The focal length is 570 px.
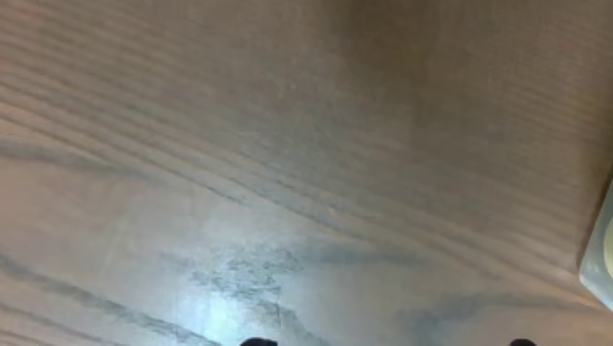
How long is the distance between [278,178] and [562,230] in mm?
151

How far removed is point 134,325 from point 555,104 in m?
0.24

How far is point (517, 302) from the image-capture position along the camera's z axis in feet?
0.96

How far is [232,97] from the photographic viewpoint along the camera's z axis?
28.5 cm

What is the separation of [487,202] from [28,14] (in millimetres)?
239

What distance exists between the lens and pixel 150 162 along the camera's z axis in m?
0.29

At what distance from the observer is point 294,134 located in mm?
286

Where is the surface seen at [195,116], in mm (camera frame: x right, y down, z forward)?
(-53, -27, 286)

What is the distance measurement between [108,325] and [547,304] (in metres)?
0.23

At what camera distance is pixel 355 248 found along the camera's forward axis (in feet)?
0.96

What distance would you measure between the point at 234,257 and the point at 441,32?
153 mm

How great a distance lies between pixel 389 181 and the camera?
0.29m

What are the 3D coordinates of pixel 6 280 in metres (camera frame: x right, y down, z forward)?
(-0.145, 0.052, 0.298)

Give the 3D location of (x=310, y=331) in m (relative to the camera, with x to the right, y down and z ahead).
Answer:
(0.003, 0.081, 0.297)

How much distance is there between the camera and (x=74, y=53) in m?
0.28

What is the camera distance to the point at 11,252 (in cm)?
29.6

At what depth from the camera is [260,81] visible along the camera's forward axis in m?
0.28

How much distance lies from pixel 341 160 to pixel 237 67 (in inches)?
2.66
